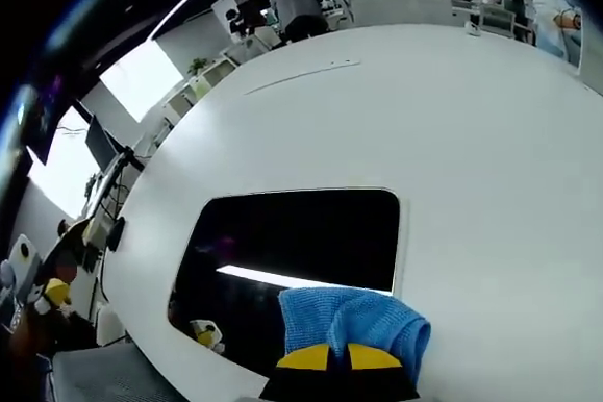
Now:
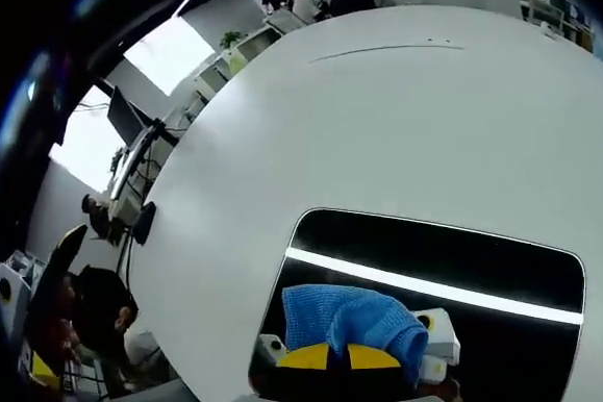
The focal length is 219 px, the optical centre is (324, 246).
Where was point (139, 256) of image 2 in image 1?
[111, 262]
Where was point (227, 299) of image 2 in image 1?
[164, 268]
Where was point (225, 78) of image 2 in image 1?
[191, 105]
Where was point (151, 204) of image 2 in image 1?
[121, 219]
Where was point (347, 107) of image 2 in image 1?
[250, 130]
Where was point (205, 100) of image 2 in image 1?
[172, 127]
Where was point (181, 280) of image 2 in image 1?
[140, 267]
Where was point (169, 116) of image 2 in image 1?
[138, 143]
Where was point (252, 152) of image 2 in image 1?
[190, 171]
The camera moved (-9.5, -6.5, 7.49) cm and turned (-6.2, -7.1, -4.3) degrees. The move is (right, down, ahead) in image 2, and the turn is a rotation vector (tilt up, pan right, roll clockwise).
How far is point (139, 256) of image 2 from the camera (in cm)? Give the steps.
In image 1: (111, 262)
Lens distortion: too large to triangulate
Depth by eye: about 37.3 cm
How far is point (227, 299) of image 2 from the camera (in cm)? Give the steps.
In image 1: (164, 268)
Lens distortion: too large to triangulate
Depth by eye: about 19.7 cm
